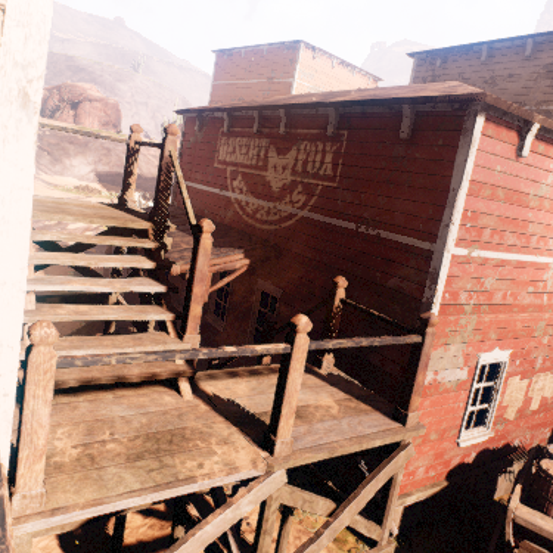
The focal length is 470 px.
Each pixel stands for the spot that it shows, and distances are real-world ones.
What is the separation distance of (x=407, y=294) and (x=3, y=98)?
6434 millimetres

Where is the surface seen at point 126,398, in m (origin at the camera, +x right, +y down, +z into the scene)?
(-1.40, 1.12, 4.41)

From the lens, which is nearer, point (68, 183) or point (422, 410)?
point (422, 410)

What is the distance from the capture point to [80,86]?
185ft

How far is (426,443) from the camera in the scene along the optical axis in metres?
7.86

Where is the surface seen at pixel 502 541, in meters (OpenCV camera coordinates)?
(3.95, 4.63, 8.72)

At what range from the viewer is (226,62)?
31.0 metres

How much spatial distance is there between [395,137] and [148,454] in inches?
238

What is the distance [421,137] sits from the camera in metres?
7.17

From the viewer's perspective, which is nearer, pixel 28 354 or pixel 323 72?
pixel 28 354

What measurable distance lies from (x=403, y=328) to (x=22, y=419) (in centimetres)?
363

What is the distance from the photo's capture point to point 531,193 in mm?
7704

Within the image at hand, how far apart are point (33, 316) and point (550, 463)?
7836 millimetres

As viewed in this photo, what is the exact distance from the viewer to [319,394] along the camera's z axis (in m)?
5.29

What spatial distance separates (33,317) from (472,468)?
811 cm

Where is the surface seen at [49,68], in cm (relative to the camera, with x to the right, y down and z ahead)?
(-3627, -3328, 7228)

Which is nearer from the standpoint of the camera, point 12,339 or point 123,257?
point 12,339

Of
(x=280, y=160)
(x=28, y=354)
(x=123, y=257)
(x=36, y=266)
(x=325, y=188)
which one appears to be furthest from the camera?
(x=280, y=160)

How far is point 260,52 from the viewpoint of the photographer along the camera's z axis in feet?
94.0

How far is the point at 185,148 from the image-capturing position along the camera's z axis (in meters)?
14.2

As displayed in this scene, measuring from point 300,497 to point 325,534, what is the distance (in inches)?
18.9

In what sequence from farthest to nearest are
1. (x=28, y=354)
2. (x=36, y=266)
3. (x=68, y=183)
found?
(x=68, y=183)
(x=36, y=266)
(x=28, y=354)

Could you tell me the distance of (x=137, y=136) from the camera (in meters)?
6.52
